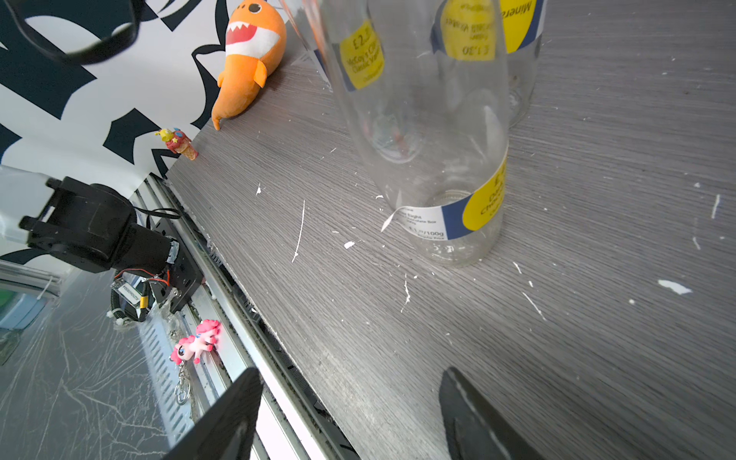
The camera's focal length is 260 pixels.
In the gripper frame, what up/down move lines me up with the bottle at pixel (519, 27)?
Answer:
121 mm up
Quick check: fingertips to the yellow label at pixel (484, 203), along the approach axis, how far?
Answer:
62 mm
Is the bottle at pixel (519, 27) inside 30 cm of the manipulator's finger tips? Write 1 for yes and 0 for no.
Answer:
1
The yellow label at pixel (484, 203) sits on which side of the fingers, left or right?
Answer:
right
